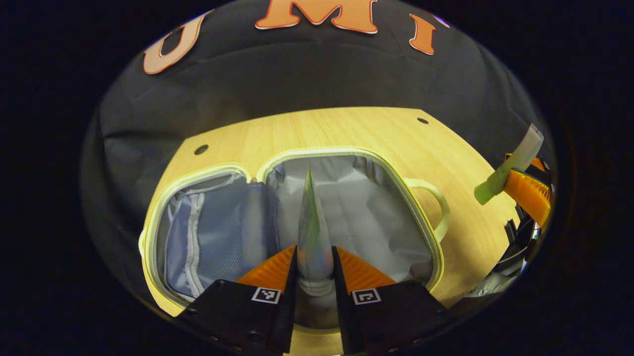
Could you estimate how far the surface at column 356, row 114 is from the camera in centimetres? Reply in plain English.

55.1cm, roughly.

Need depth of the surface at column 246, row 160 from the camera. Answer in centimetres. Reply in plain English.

The surface at column 246, row 160 sits about 38.1cm away.

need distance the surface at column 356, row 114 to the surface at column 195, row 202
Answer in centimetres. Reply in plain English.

Just about 60.4cm.

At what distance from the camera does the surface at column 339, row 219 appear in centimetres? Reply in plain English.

Depth: 24.5cm.

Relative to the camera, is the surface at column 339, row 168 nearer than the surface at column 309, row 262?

no

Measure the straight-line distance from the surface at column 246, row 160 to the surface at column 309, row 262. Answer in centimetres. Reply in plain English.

roughly 35.3cm

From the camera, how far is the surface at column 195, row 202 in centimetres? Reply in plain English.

25.0cm from the camera.

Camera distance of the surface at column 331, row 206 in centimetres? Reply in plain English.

Its depth is about 26.4cm.

